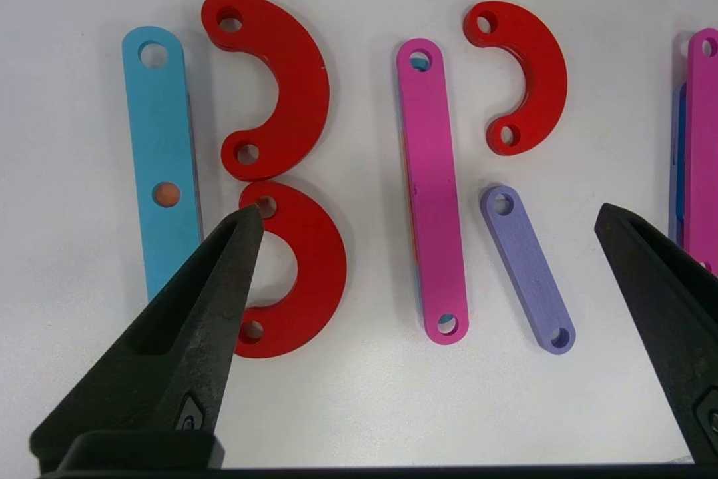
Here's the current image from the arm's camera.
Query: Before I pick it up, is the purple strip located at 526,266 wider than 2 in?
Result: nope
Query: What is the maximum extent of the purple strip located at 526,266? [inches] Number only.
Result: 3.5
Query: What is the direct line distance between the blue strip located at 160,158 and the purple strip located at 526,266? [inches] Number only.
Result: 6.3
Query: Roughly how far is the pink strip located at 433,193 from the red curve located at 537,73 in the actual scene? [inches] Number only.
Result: 3.0
